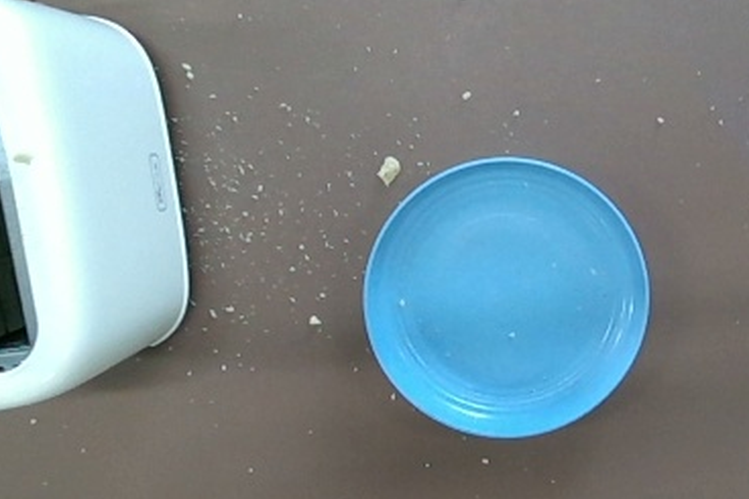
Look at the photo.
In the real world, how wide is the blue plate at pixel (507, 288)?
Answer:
about 20 centimeters
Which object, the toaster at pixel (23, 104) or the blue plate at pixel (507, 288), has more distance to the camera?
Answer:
the blue plate
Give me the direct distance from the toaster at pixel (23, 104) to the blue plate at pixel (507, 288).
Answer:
about 32 centimeters
